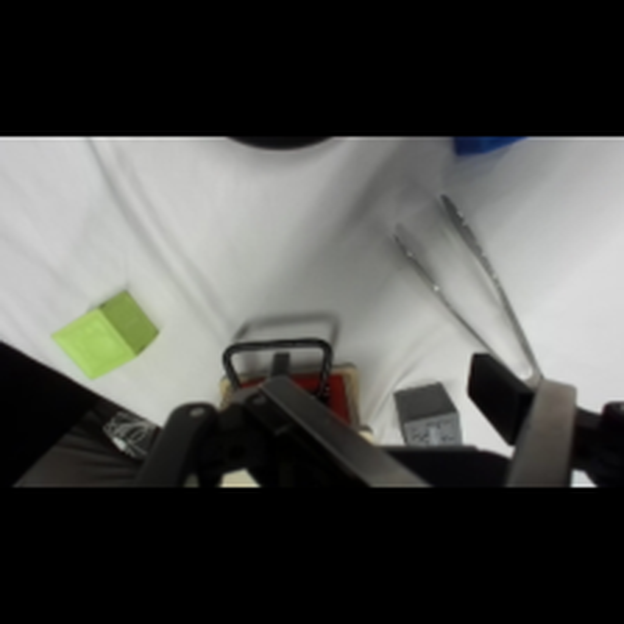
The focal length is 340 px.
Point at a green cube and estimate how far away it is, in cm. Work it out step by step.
Position in the image: (112, 335)
Opposite edges: (93, 313), (124, 363)
Apparent size = √((124 - 93)² + (363 - 313)²) = 59 px
Physical size ≈ 5.3 cm
Distance = focal length × physical size / apparent size = 340 × 5.3 / 59 = 30.5 cm
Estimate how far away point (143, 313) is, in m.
0.353
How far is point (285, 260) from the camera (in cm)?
33.4
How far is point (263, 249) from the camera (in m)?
0.329
